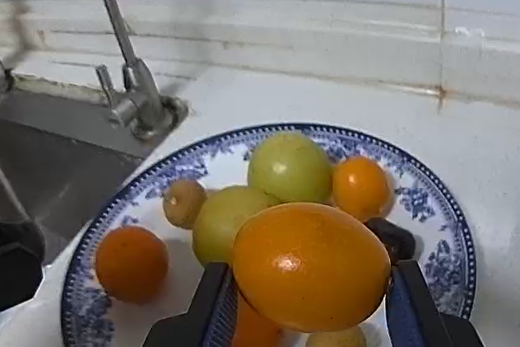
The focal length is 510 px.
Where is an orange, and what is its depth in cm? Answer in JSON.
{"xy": [305, 264], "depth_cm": 10.4}
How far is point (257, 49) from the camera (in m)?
0.419
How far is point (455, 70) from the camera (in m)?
0.352
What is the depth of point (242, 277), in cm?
11.1
